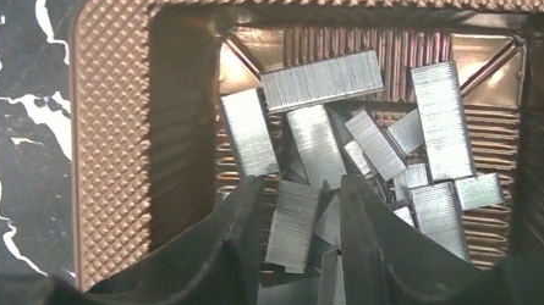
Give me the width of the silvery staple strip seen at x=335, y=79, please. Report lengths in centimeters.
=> 1.2 centimeters
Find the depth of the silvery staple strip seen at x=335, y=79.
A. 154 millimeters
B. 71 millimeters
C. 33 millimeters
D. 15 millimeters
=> A
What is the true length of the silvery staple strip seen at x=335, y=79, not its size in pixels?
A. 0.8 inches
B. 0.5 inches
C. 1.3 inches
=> C
